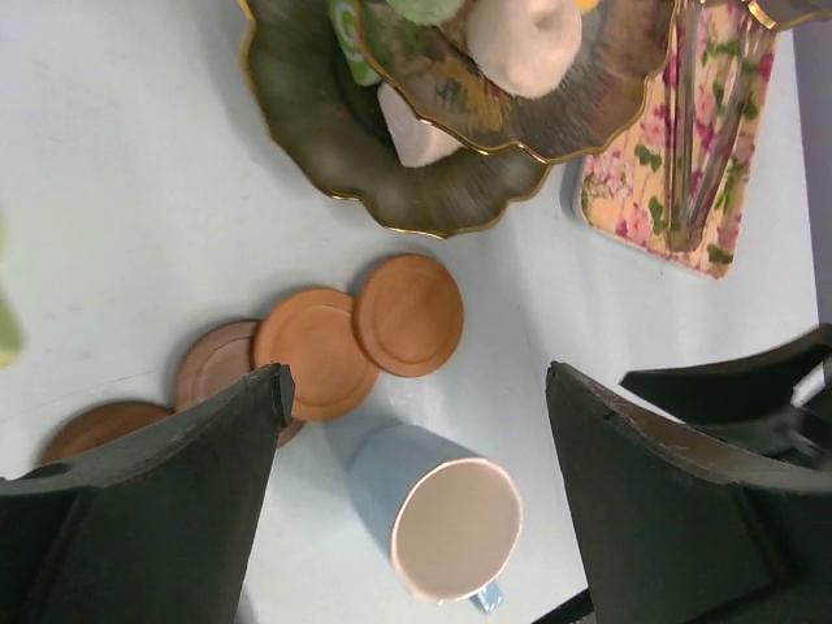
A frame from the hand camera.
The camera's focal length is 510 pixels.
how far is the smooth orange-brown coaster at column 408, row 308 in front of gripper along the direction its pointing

16.3 centimetres

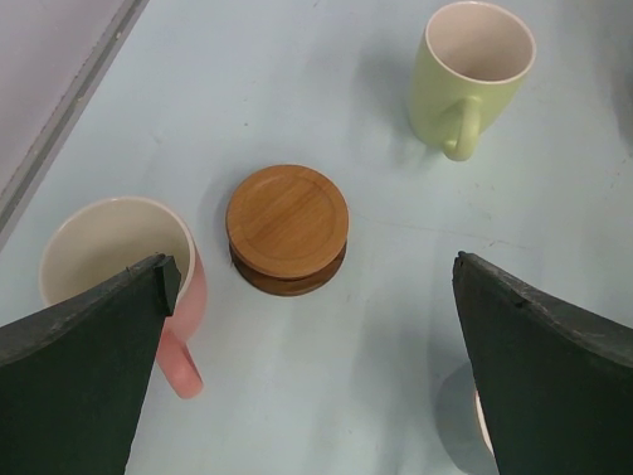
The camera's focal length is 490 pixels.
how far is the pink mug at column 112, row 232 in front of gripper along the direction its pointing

9.6 centimetres

